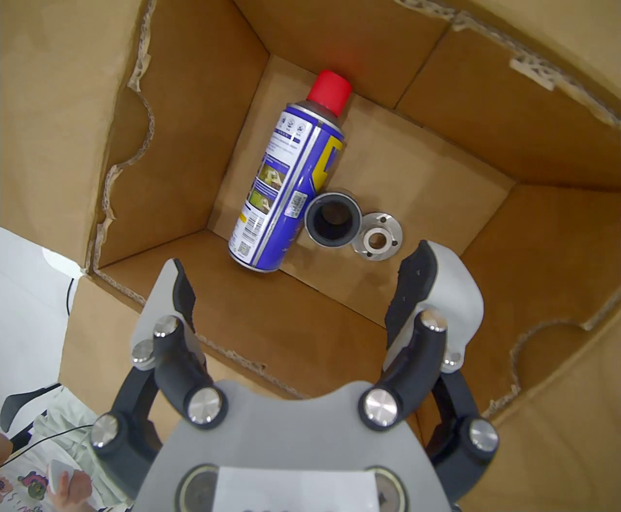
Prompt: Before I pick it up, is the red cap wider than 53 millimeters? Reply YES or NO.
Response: NO

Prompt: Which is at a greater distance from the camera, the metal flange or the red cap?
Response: the metal flange

